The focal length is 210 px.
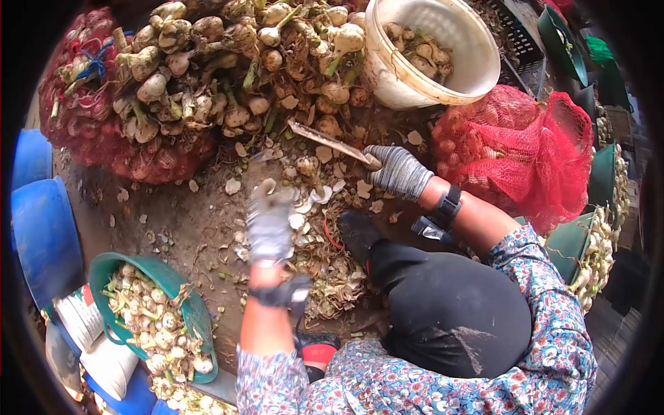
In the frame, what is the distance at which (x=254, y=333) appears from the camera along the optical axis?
0.872ft

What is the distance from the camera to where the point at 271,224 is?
0.308 m

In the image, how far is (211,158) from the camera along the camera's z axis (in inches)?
17.83

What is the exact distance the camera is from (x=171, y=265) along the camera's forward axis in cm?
51.1

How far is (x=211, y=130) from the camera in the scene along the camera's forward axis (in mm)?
394

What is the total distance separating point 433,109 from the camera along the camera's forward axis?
1.581ft

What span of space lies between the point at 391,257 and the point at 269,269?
0.209 meters

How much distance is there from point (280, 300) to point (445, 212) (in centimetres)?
28.4

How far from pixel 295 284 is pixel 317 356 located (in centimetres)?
36.1

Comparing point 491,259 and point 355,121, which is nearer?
point 491,259

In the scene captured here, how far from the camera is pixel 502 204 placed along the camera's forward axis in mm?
356

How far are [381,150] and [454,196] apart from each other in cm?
13.7

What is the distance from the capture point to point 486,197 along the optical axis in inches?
14.98

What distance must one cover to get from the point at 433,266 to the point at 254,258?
0.825ft

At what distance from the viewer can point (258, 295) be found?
0.281 meters

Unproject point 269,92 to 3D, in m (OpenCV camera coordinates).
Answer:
(-0.137, -0.255, 0.391)

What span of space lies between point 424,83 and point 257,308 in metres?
0.415

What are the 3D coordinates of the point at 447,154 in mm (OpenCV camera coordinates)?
(224, -112, 365)

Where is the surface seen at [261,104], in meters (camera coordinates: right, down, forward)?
(-0.147, -0.217, 0.375)

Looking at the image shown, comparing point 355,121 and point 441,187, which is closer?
point 441,187
